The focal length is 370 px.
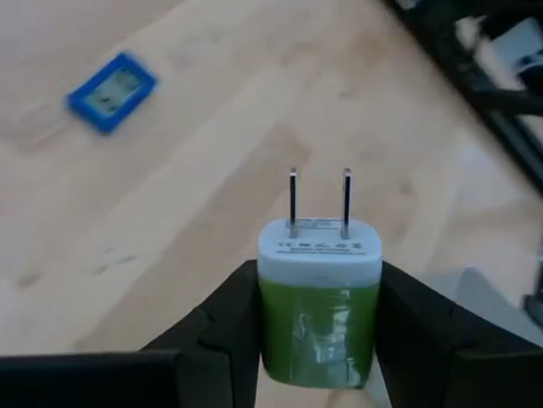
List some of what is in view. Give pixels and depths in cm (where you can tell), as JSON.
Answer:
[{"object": "green plug", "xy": [320, 306], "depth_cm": 8.4}, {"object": "prongs", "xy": [346, 204]}]

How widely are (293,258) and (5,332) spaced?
0.22m

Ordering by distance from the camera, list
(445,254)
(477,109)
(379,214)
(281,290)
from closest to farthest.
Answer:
1. (281,290)
2. (379,214)
3. (445,254)
4. (477,109)

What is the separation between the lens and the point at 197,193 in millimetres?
302

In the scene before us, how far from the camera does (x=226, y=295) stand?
8.1 centimetres

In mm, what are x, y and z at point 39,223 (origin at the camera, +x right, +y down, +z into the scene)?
(-154, 13, 242)

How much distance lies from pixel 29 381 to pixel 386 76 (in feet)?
1.63

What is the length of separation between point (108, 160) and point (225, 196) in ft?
0.31

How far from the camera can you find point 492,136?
0.56m

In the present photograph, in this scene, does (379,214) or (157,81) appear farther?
(379,214)

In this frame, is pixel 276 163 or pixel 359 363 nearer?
pixel 359 363

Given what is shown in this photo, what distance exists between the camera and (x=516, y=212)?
533 millimetres

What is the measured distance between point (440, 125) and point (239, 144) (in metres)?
0.31

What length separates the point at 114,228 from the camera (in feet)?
0.87

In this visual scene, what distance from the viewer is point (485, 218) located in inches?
19.30

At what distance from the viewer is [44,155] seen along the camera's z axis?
0.26 meters

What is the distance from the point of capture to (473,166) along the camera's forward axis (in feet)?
1.67

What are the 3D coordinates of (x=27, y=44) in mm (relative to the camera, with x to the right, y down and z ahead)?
(-179, -117, 270)
